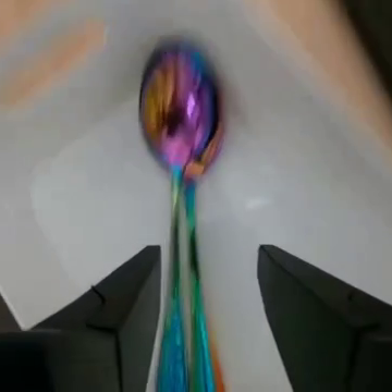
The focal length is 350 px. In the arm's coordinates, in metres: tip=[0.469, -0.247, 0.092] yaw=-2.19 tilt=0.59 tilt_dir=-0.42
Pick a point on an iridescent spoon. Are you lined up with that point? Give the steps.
Iridescent spoon: pixel (181, 99)
Spot straight below the gripper: (214, 265)
Error right in the picture ≈ -0.012 m
Error up in the picture ≈ 0.074 m
Picture right, in the arm's axes = (cos(yaw), sin(yaw)) = (cos(-2.19), sin(-2.19)) = (-0.580, -0.814)
Picture up, in the arm's axes = (-sin(yaw), cos(yaw)) = (0.814, -0.580)
Move = error right * picture right + error up * picture up = -0.012 * (-0.580, -0.814) + 0.074 * (0.814, -0.580) = (0.067, -0.033) m
Target = tip + move = (0.469, -0.247) + (0.067, -0.033) = (0.536, -0.280) m
Distance to move = sqrt(0.067^2 + (-0.033)^2) = 0.075 m
Lined up (within 0.02 m)? 0.075 >= 0.02, so no
